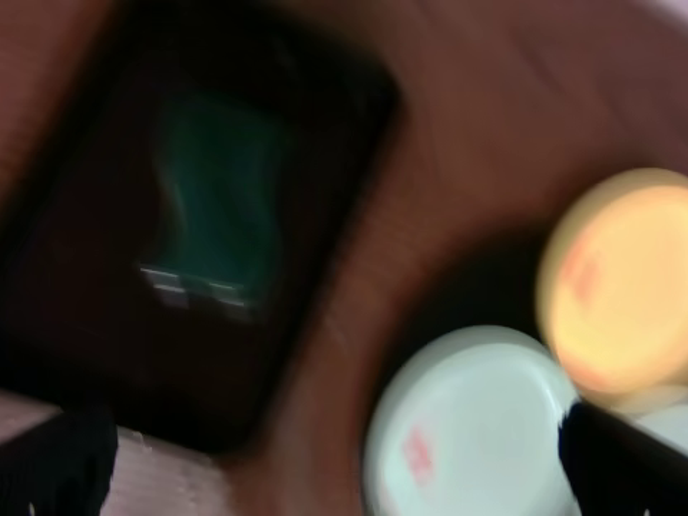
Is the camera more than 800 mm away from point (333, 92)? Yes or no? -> no
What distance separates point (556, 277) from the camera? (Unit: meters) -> It's roughly 0.348 m from the lens.
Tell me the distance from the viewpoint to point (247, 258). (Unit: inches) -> 12.5 in, roughly.
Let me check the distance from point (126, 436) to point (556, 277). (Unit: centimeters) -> About 31.7 cm apart.
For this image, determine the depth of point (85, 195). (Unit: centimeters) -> Around 28.7 cm.
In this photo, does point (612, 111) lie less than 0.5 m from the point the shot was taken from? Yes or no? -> yes
